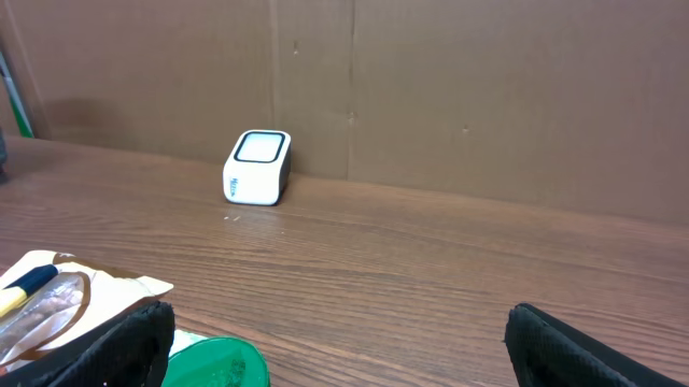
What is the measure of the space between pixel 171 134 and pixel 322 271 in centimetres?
52.3

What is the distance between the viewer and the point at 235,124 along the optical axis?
684mm

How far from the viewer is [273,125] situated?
660mm

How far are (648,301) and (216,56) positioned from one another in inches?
28.41

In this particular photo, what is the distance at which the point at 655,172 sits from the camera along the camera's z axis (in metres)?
0.512

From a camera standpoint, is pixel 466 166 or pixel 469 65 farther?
pixel 466 166

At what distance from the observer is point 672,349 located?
1.039 ft

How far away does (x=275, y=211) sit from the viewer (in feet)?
1.759

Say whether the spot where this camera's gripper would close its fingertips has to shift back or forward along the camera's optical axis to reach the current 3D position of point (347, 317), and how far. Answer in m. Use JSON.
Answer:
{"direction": "forward", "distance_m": 0.248}

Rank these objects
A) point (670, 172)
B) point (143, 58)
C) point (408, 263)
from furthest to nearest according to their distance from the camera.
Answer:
point (143, 58)
point (670, 172)
point (408, 263)

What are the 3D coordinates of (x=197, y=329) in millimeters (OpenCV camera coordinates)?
(-134, 129, 324)

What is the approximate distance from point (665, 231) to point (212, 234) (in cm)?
65.4

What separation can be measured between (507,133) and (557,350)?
1.761 feet

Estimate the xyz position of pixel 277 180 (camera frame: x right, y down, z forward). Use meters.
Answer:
(-0.098, -0.018, 0.532)

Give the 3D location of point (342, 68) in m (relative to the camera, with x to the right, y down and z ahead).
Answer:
(0.003, -0.206, 0.581)

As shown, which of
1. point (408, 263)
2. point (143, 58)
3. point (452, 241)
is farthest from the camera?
point (143, 58)

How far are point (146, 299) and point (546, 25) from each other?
59.9cm

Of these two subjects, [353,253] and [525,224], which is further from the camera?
[525,224]

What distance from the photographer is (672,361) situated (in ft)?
1.003

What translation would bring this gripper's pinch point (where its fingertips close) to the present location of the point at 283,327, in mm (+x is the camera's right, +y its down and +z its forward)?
(-54, 93, 235)

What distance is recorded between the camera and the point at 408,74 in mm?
555

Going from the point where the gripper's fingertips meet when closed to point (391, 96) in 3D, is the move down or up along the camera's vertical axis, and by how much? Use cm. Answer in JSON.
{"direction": "up", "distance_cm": 19.3}

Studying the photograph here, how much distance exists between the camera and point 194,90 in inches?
26.86

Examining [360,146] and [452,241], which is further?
[360,146]

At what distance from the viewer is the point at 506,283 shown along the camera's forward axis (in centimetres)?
39.6

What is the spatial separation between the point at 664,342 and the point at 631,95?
33.4 centimetres

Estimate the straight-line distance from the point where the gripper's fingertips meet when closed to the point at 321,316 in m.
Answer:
0.263
